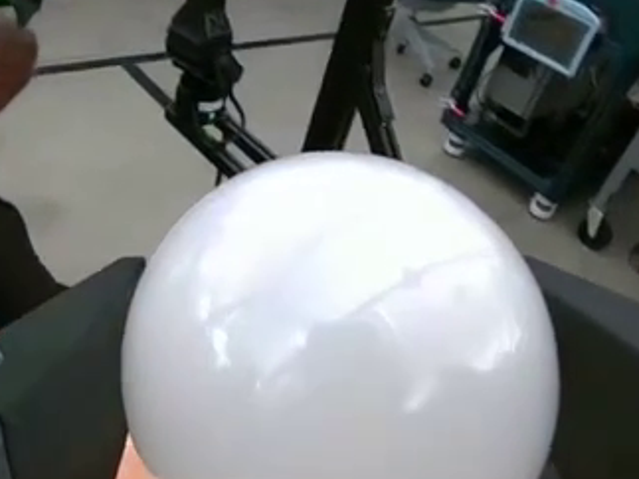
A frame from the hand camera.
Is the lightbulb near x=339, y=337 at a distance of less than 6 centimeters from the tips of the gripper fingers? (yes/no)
Yes.
